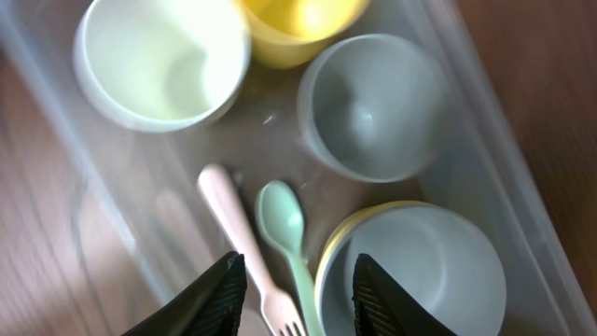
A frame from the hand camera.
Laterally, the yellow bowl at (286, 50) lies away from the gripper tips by 0.005 metres left.
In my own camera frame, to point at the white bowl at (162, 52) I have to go up.
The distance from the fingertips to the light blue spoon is 0.147 metres.
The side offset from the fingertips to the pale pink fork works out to 0.062 metres left.
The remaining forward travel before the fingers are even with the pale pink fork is 0.135 metres.
